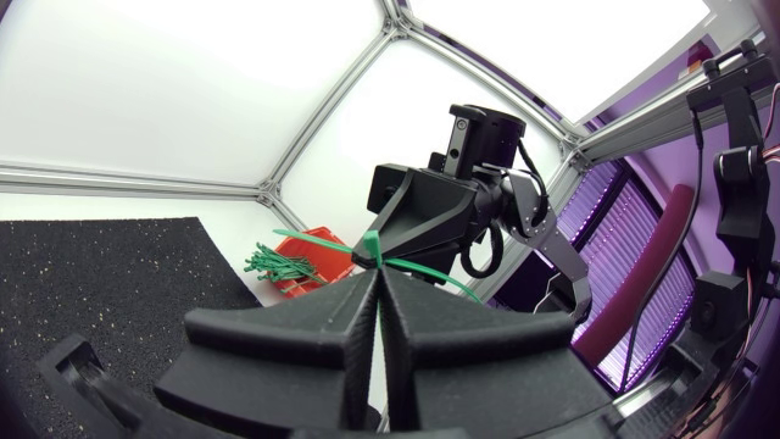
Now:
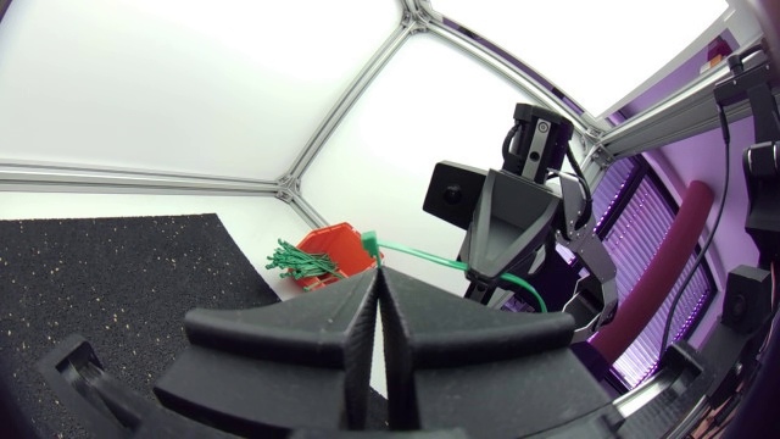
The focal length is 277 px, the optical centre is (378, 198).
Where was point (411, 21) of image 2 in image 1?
[392, 28]
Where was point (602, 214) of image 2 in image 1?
[585, 218]
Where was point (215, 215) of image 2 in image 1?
[196, 218]
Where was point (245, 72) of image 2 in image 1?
[227, 78]
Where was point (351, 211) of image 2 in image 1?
[330, 215]
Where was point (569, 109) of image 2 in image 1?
[548, 116]
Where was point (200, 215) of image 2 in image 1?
[182, 218]
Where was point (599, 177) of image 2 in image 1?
[577, 182]
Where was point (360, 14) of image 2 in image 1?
[341, 21]
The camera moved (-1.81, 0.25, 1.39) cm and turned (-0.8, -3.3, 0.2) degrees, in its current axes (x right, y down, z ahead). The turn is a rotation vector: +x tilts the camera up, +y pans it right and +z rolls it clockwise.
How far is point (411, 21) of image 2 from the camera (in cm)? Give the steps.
Same point in image 1: (392, 28)
Lens distortion: too large to triangulate
Depth: about 75.4 cm
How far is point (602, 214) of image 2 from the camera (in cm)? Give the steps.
Same point in image 1: (585, 218)
Lens distortion: too large to triangulate
Depth: about 193.2 cm
